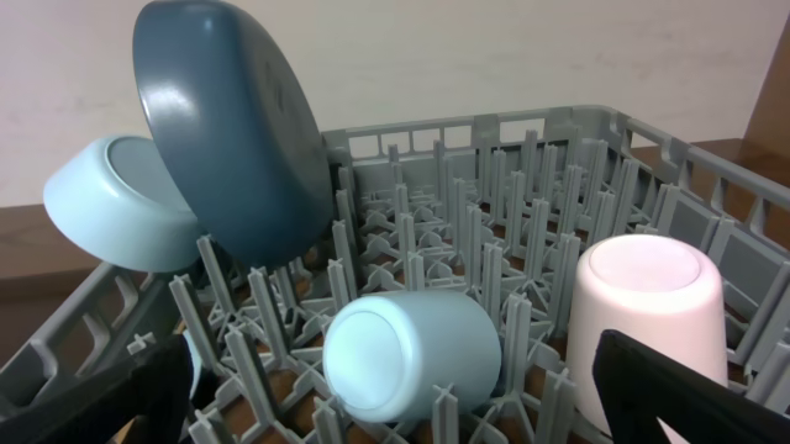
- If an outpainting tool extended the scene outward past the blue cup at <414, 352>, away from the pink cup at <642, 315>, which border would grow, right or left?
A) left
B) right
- A
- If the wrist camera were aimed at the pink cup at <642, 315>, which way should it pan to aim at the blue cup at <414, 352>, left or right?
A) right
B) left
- B
